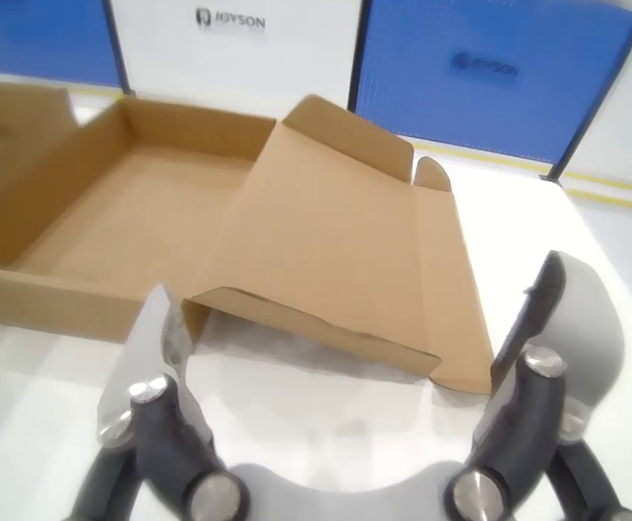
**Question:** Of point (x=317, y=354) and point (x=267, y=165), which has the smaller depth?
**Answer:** Point (x=317, y=354).

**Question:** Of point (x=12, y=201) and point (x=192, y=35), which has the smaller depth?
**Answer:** Point (x=12, y=201).

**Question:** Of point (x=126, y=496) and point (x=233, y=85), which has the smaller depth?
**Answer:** Point (x=126, y=496).

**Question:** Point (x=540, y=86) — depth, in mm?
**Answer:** About 1972 mm.

